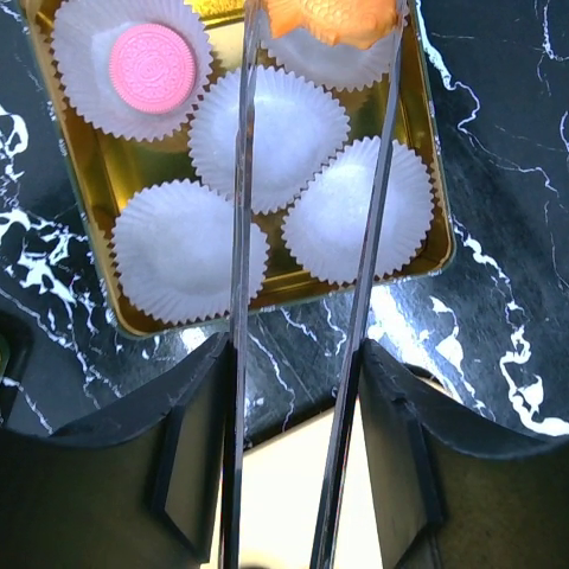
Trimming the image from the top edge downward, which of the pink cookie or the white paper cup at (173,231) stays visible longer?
the white paper cup
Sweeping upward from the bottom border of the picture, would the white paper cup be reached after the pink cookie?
no
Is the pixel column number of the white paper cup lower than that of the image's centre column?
yes
